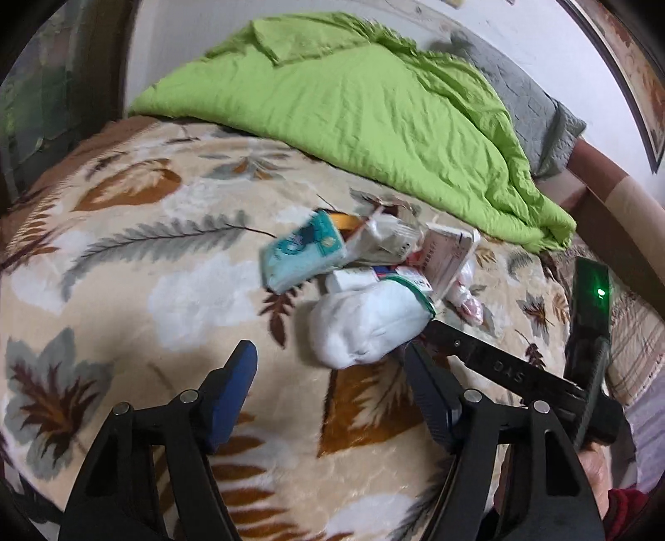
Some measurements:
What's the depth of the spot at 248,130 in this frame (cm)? about 43.7 centimeters
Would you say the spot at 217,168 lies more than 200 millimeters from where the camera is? yes
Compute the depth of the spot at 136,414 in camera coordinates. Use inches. about 2.4 inches
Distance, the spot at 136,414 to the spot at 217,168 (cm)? about 36.4 centimeters
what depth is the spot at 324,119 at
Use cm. about 44.8 centimeters
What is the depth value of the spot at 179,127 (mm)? about 395 millimeters
